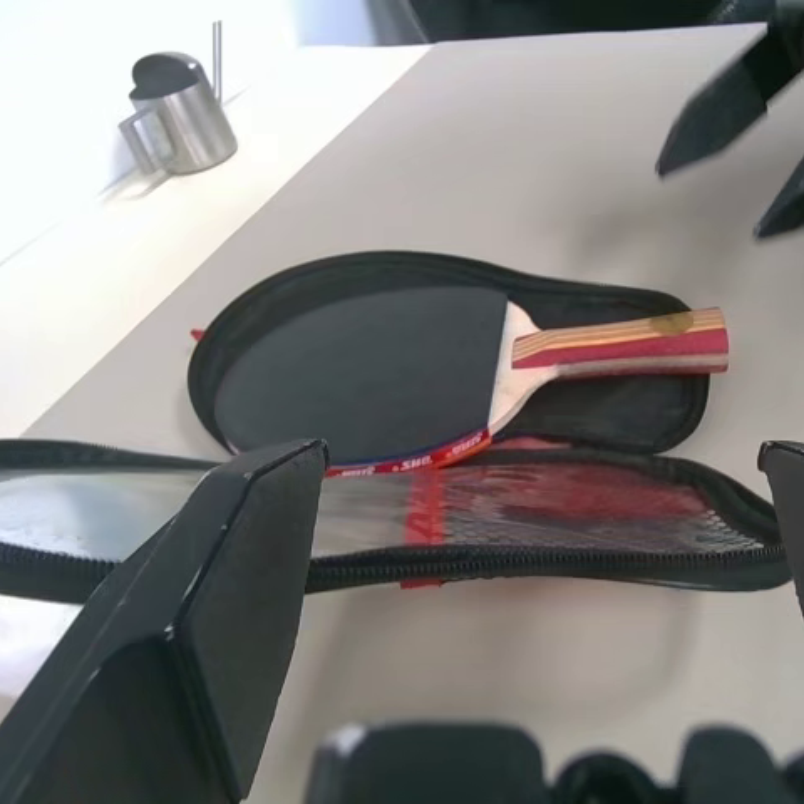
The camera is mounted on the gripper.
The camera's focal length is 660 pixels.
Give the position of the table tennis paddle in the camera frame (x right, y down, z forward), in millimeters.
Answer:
(-43, -14, 326)
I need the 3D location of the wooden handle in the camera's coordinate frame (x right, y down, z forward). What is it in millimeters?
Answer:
(81, -28, 285)
